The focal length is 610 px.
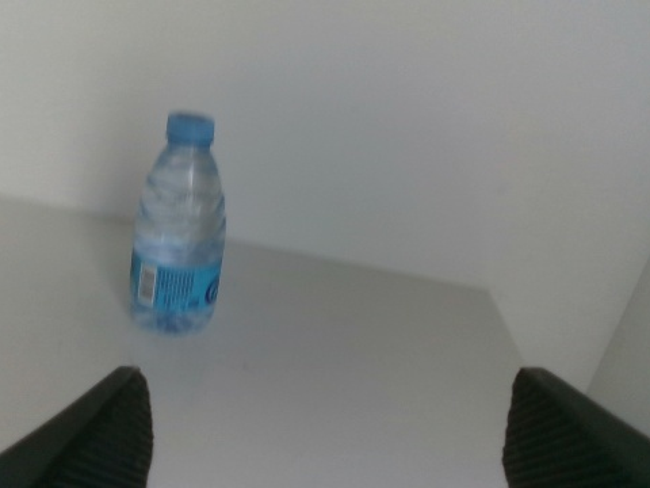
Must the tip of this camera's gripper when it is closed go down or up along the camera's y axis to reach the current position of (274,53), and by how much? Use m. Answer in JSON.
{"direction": "up", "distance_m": 0.207}

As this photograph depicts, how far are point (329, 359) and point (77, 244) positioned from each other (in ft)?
0.873

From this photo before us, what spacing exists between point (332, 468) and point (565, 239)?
15.66 inches

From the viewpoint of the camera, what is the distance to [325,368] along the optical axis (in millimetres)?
472

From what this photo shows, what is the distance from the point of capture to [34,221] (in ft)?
1.931

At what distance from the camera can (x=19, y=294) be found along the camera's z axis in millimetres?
466

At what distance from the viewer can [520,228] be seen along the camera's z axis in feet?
2.116

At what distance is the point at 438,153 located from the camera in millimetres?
608

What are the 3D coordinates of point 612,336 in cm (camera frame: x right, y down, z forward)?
(32.1, 10.4, 70.6)

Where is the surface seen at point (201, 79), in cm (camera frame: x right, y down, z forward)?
(-11.6, -15.4, 56.9)

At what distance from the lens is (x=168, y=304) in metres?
0.444

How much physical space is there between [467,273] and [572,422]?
582mm

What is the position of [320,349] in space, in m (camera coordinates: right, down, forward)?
(-0.004, 0.085, 0.496)

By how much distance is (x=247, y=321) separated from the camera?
50.8cm

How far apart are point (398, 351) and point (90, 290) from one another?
0.262 m

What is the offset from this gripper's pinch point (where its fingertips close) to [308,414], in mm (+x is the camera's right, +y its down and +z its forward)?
(-12, 83, 296)

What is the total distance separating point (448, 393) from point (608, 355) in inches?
12.55

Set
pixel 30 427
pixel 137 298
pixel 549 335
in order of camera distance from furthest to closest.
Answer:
1. pixel 549 335
2. pixel 137 298
3. pixel 30 427

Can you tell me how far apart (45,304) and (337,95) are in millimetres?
317

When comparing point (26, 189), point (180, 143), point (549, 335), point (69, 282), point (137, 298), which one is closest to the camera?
point (180, 143)

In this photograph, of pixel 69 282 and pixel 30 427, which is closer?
pixel 30 427

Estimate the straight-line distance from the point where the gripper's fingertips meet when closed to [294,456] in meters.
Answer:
0.273

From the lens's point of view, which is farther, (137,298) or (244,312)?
(244,312)

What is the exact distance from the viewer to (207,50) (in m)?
0.559

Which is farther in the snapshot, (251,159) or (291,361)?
(251,159)

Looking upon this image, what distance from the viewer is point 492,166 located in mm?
615

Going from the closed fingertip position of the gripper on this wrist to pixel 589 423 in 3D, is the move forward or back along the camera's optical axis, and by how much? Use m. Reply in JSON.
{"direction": "back", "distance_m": 0.026}
